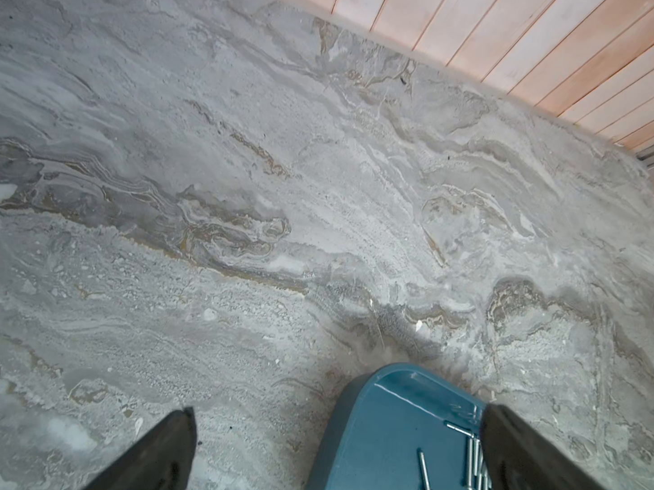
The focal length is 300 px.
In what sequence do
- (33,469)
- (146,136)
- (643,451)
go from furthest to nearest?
1. (643,451)
2. (146,136)
3. (33,469)

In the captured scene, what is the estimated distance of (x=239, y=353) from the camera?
0.868 feet

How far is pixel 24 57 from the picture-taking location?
27.3 centimetres

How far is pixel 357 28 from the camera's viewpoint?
45.5 cm

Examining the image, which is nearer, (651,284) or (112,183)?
(112,183)

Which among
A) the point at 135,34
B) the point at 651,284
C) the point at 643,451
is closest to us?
the point at 135,34

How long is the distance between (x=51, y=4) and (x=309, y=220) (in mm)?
304

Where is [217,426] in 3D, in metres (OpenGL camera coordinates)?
(-0.087, -0.136, -0.245)

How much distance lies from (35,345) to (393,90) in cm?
44.5

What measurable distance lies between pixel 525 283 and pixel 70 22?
58.1 centimetres

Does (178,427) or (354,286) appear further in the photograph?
(354,286)

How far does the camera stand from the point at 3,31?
274 millimetres

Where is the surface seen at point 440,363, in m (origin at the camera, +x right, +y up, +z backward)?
(0.126, -0.123, -0.329)

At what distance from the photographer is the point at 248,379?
0.857ft

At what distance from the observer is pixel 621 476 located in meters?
0.376

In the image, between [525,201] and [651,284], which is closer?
[525,201]

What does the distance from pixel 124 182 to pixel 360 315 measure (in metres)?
0.246

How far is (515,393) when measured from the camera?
35.2 centimetres

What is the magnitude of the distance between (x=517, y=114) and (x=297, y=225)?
445 mm

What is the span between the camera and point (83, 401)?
0.223m

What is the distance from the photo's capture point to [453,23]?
0.438 metres

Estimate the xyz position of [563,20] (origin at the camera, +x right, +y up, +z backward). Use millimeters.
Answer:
(338, 301, -421)

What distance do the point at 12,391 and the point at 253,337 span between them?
160 millimetres
